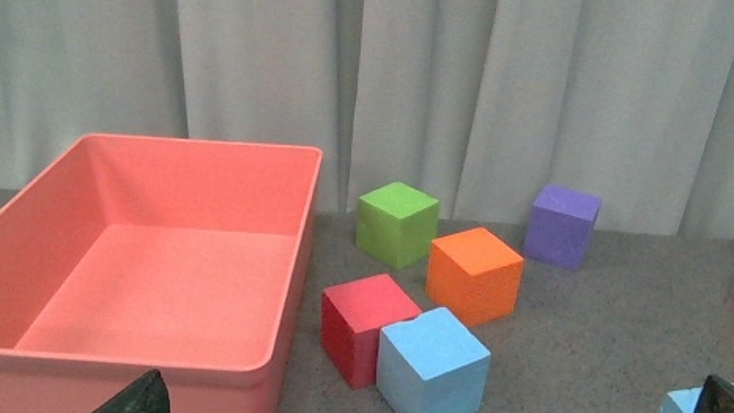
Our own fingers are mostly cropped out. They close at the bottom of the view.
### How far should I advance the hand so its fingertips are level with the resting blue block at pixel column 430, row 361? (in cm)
About 26.6 centimeters.

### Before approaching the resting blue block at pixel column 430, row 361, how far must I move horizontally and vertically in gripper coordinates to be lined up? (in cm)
3.2 centimeters to the right; 19.6 centimeters down.

